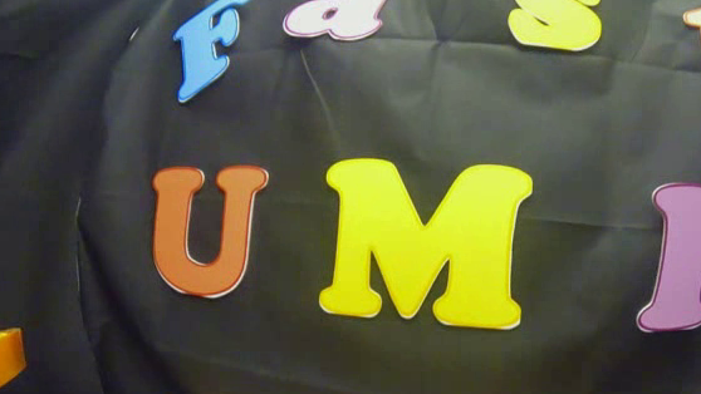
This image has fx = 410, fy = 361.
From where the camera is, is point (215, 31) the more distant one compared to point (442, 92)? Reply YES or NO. YES.
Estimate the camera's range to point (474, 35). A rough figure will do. 73 cm.
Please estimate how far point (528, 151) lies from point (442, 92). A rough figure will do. 20 cm.
